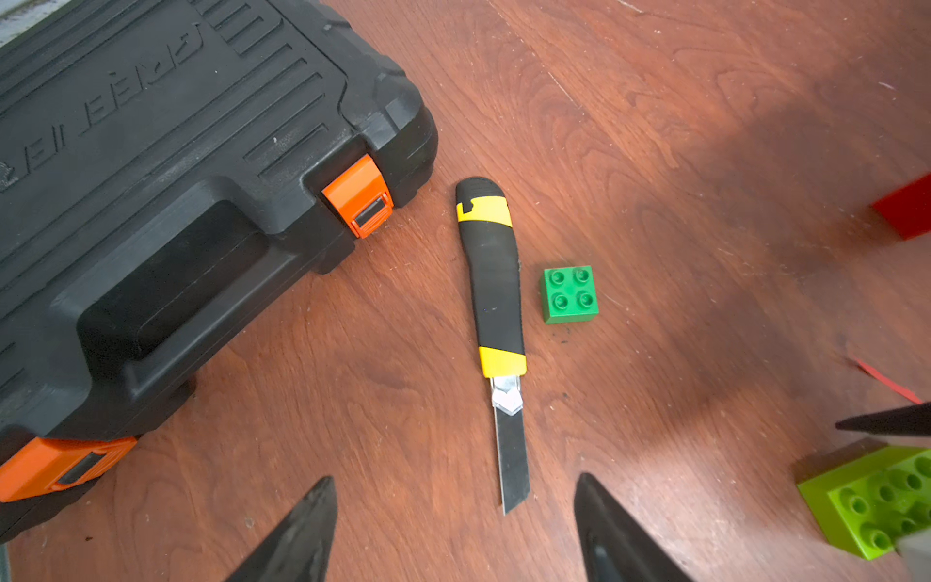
tool tip to the yellow-black utility knife (cm): 14.7
sideways offset of the small dark green brick from fingertips (cm; use signs: + is right): 7.3
end effector approach distance the small dark green brick (cm): 13.4
